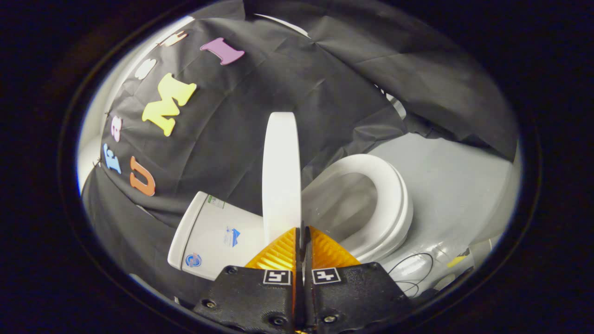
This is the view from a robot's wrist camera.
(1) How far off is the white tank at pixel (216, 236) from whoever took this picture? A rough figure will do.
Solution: 35 centimetres.
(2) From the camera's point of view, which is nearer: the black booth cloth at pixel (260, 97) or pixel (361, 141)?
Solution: The black booth cloth at pixel (260, 97).
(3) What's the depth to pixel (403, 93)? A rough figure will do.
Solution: 45 centimetres.
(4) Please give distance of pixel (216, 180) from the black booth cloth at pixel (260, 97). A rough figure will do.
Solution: 69 centimetres.
